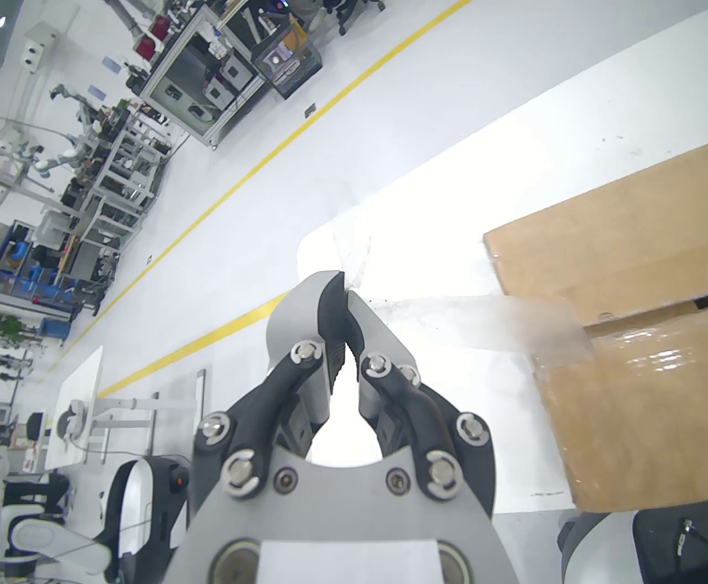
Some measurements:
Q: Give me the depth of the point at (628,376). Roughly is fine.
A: roughly 17 centimeters
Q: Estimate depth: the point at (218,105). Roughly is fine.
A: roughly 273 centimeters
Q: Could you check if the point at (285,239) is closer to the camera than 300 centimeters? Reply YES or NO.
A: YES
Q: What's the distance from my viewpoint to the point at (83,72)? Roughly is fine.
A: roughly 347 centimeters
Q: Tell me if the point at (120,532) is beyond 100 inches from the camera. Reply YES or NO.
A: NO
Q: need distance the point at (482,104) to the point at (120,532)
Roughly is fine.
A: roughly 285 centimeters
